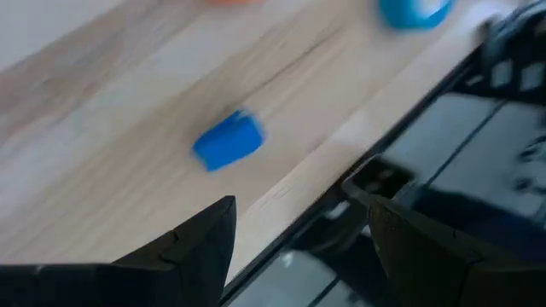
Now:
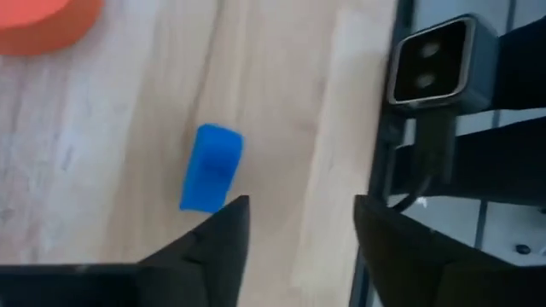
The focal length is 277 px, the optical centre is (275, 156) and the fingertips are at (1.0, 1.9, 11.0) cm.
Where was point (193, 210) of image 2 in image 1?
[200, 157]
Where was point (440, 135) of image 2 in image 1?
[357, 222]
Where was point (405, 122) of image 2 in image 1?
[342, 201]
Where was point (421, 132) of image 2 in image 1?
[346, 214]
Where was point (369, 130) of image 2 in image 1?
[319, 190]
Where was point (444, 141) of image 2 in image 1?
[356, 226]
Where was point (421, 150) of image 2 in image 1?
[338, 224]
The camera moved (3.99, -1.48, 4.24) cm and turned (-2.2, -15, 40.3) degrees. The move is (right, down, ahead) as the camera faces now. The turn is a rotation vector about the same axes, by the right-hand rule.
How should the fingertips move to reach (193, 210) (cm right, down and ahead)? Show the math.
Match in image 1: (200, 157)
Lens distortion: small
With the camera's turn undone = (200, 157) rotated by (2.2, 15, -40.3) degrees = (283, 170)
Parallax in x = 283 − 193 = 90 px
Pixels from centre = 283 − 275 = 8 px
Depth = (focal length × move right − pixels from centre × move ahead) ÷ parallax = (277 × 3.99 − 8 × 4.24) ÷ 90 = (1105.23 − 33.92) ÷ 90 = 1071.31 ÷ 90 = 11.9 cm
Right of the camera = (x − centre x) × depth ÷ focal length = (193 − 275) × 11.9 ÷ 277 = -3.5 cm
Down from the camera = (y − centre y) × depth ÷ focal length = (210 − 156) × 11.9 ÷ 277 = 2.3 cm
Offset = (right, down, depth) − fingertips = (-3.5, 2.3, 11.9) − (1.0, 1.9, 11.0) = (-4.5, 0.4, 0.9) cm
If I closed now, would that point be between the fingertips? maybe
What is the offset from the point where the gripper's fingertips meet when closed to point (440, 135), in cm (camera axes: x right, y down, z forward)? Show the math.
Match in image 1: (357, 222)
Lens distortion: small
With the camera's turn undone = (357, 222) rotated by (2.2, 15, -40.3) degrees = (462, 116)
Parallax in x = 462 − 440 = 22 px
Pixels from centre = 462 − 275 = 187 px
Depth = (focal length × move right − pixels from centre × move ahead) ÷ parallax = (277 × 3.99 − 187 × 4.24) ÷ 22 = (1105.23 − 792.88) ÷ 22 = 312.35 ÷ 22 = 14.2 cm
Right of the camera = (x − centre x) × depth ÷ focal length = (440 − 275) × 14.2 ÷ 277 = 8.5 cm
Down from the camera = (y − centre y) × depth ÷ focal length = (135 − 156) × 14.2 ÷ 277 = -1.1 cm
Offset = (right, down, depth) − fingertips = (8.5, -1.1, 14.2) − (1.0, 1.9, 11.0) = (7.5, -3.0, 3.2) cm
If I closed now, would that point be between the fingertips? no
